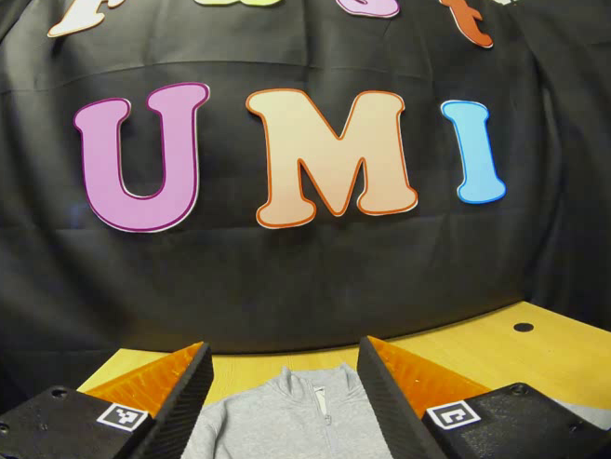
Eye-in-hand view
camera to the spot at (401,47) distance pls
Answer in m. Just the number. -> 0.565
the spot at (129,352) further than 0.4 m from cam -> yes
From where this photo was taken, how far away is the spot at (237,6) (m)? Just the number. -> 0.490
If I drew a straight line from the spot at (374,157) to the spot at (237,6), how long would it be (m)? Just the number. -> 0.513
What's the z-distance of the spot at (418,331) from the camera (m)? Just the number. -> 0.618
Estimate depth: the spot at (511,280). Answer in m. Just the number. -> 0.632
